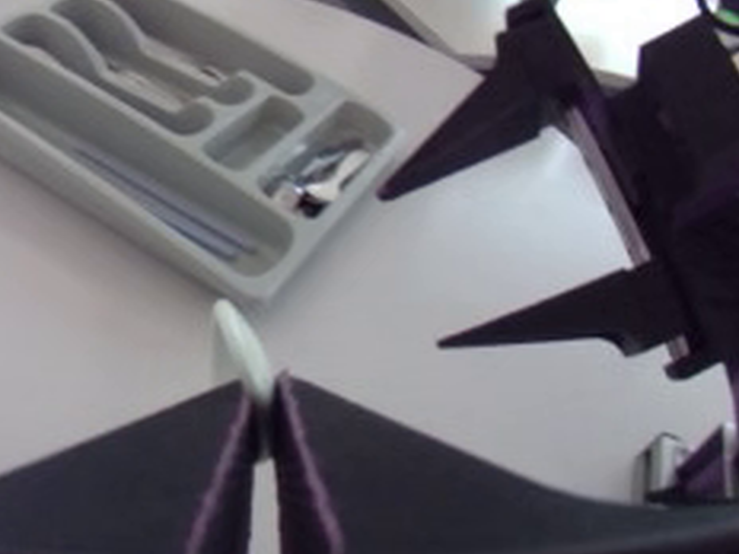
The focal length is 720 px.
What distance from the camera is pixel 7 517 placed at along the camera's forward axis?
0.153ft

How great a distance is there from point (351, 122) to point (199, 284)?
0.259m

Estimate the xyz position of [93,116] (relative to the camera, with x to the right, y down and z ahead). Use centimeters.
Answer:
(-22.3, -13.0, 54.8)

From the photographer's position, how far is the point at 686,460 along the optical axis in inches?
17.83

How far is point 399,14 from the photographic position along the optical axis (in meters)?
1.024

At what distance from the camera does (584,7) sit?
1.288 m

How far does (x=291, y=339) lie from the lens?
496 mm

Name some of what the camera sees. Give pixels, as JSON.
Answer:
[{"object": "utensil", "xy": [240, 355]}]

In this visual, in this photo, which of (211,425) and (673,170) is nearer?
(211,425)

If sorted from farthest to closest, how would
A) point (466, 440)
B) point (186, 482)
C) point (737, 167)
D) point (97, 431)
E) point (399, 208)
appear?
1. point (399, 208)
2. point (466, 440)
3. point (97, 431)
4. point (737, 167)
5. point (186, 482)

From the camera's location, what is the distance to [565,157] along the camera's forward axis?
80.7 centimetres

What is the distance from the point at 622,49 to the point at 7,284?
1091 mm

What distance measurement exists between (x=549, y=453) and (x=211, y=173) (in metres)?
0.323

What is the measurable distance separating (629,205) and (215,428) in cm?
21.9

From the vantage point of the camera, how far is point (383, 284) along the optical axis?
1.847 ft

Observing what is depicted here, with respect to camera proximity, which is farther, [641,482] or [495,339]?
[641,482]

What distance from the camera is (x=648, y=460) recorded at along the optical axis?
490 millimetres

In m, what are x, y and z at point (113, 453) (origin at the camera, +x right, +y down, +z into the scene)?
(-0.024, 0.018, 0.065)
